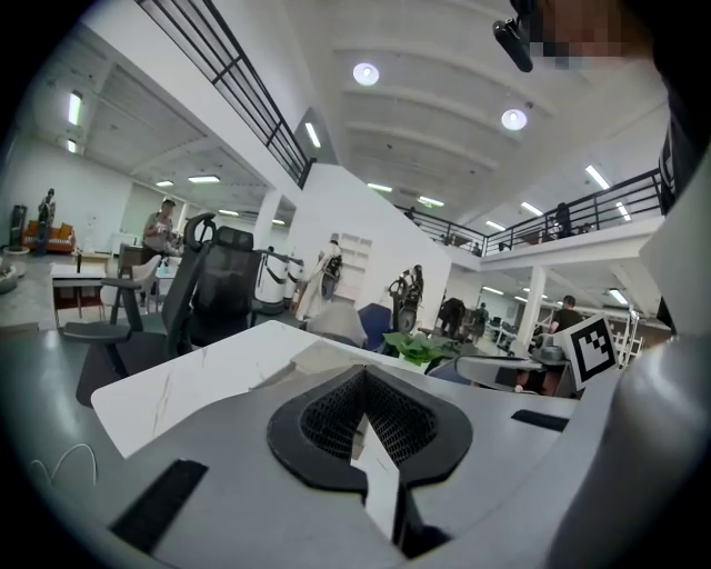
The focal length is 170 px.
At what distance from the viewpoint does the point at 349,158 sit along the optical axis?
576.2cm

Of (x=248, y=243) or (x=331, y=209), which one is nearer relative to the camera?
(x=248, y=243)

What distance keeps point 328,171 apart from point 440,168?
4209 millimetres

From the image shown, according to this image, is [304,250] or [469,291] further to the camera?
[469,291]

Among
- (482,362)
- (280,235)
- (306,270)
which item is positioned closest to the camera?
(482,362)

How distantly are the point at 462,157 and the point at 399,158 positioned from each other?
7.283 ft

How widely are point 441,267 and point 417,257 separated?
668 millimetres

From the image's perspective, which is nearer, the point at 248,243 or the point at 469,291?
the point at 248,243

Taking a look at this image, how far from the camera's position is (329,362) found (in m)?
0.454

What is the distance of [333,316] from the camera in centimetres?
134.7

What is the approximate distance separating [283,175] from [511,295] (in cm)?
901.7

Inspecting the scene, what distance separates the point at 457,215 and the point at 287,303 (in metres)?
8.614

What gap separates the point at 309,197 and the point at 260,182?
1.209m

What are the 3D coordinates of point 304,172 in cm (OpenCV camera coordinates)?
(-138.6, -288.5, 378.1)

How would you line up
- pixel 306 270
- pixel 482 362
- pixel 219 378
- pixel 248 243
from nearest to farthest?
pixel 482 362 → pixel 219 378 → pixel 248 243 → pixel 306 270

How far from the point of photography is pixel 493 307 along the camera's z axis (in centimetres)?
574.9

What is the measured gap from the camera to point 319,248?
11.998ft

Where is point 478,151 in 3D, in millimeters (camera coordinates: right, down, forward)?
(3706, -4104, 3724)

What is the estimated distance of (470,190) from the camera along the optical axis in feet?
18.118

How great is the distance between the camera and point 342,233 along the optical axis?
365.6 centimetres

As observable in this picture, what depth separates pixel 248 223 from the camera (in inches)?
213.01

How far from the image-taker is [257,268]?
132.5 cm

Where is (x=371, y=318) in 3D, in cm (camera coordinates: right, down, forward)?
(13.8, 36.3, 173.5)
